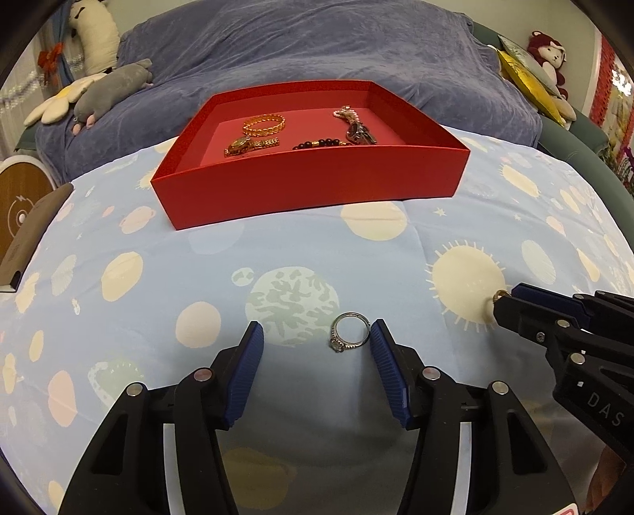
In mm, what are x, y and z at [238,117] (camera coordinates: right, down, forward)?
(-119, -221, 303)

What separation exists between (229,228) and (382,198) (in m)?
0.118

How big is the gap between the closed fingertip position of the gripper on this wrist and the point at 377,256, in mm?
61

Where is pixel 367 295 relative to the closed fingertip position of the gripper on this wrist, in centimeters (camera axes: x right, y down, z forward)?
(2.8, -1.8, 0.7)

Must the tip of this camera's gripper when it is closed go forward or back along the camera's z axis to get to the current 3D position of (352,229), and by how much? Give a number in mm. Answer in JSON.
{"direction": "forward", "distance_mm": 36}

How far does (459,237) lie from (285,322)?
0.139m

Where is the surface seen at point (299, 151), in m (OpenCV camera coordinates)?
(-0.012, -0.071, 0.139)

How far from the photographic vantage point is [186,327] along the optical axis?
124mm

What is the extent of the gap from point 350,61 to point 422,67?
33.4cm

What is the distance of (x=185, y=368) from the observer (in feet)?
0.358

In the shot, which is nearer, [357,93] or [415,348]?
[415,348]

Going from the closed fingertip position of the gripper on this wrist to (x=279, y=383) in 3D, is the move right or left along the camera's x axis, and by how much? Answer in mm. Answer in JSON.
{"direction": "left", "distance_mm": 19}

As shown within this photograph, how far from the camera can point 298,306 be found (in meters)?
0.133

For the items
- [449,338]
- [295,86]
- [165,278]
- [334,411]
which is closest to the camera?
[334,411]

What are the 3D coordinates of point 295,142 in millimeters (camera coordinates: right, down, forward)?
(-25, -138, 247)

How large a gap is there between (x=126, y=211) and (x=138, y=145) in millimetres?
675

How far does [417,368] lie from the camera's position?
0.079 m

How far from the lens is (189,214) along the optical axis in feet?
0.526

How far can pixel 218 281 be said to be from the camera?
0.467ft

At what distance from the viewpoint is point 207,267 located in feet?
0.485

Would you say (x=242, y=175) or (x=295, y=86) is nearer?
(x=242, y=175)

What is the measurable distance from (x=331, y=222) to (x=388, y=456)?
0.148 m

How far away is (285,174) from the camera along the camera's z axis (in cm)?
15.2

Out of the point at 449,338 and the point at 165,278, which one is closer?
the point at 449,338

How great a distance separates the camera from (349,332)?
124 millimetres

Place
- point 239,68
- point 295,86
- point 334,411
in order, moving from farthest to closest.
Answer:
point 239,68 > point 295,86 > point 334,411

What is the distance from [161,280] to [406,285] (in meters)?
0.159
